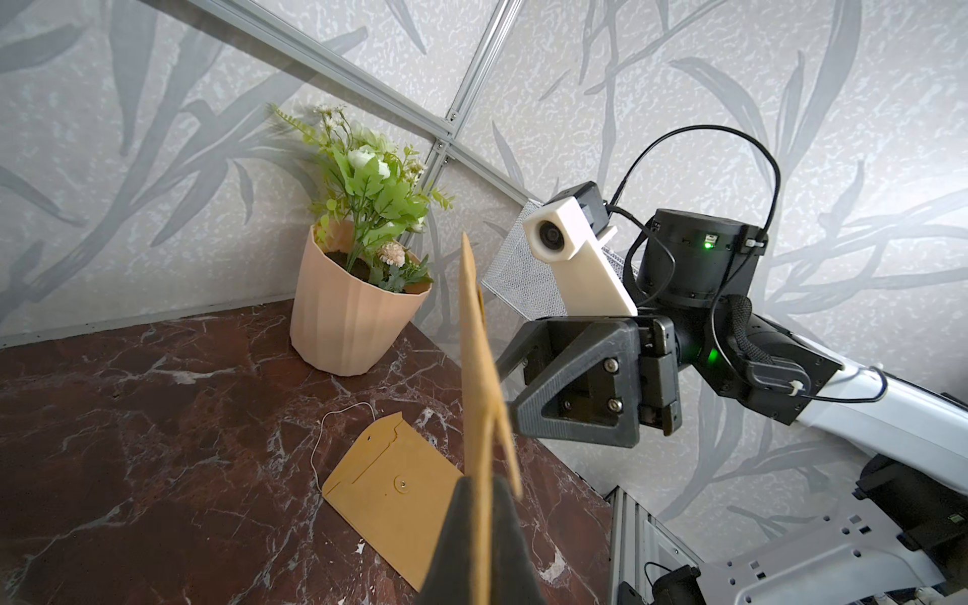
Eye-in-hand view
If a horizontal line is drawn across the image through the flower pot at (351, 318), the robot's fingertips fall below it.
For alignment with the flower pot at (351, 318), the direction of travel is left.
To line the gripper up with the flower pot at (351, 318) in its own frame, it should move 19 centimetres to the left and 15 centimetres down.
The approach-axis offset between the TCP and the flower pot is 36 centimetres.
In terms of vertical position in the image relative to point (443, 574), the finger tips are further up.
